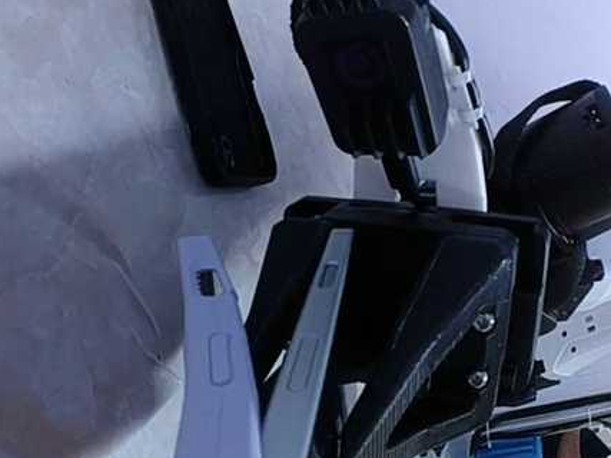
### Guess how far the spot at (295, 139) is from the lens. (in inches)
Approximately 15.3in.

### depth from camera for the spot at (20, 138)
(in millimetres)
156mm or so.

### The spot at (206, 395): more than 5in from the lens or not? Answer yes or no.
no

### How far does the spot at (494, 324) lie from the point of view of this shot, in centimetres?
I'd estimate 14.2cm.

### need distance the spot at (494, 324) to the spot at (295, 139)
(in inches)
I'd say 10.8in.

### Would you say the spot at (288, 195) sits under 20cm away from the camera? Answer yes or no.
no

